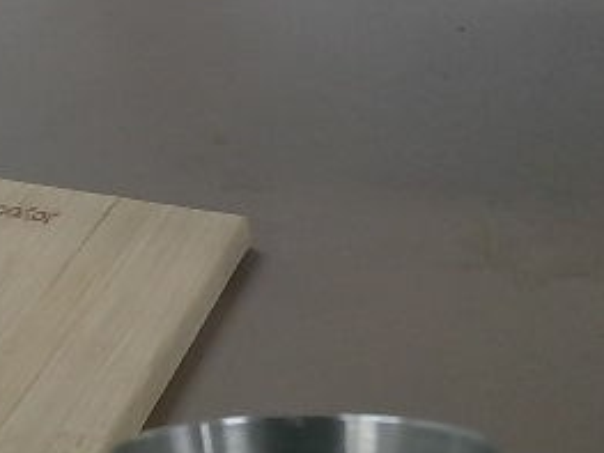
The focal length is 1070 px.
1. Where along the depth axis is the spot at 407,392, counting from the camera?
Approximately 0.402 m
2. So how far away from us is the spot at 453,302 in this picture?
Approximately 0.441 m
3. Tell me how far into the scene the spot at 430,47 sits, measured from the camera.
Approximately 0.621 m
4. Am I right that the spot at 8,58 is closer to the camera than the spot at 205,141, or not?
Nope
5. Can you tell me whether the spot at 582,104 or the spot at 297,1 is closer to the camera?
The spot at 582,104
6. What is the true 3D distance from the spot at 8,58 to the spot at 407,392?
Approximately 0.369 m
